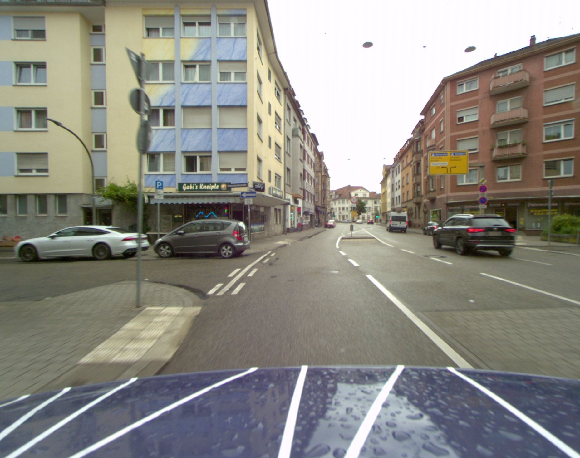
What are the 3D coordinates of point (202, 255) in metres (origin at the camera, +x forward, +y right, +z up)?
(11.56, -3.46, -1.07)

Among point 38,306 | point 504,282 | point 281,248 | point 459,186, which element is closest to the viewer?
point 38,306

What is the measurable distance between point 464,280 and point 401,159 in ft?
175

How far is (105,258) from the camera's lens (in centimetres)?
1166

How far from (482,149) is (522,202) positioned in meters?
6.27

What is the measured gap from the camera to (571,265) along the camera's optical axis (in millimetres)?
10571

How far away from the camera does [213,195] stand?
16.0m

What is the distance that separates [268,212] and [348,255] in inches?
387

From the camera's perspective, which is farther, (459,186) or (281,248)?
(459,186)

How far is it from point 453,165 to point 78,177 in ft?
82.6

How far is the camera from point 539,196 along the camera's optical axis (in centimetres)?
2432

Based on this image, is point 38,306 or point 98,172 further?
point 98,172

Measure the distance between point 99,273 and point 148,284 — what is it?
2696mm

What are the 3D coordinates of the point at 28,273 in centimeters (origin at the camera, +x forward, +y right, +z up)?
(992, -859, -146)

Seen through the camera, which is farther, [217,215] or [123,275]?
[217,215]

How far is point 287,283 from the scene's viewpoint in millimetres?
7387

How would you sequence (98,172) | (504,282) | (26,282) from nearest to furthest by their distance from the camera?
(504,282)
(26,282)
(98,172)

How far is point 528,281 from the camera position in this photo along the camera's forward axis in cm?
764

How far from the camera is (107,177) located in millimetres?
17664

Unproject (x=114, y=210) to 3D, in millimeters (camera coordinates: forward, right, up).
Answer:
(18062, -10689, 1164)

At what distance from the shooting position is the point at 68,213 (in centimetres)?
1821

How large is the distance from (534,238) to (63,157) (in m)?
35.0

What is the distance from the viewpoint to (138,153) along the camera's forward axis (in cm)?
487
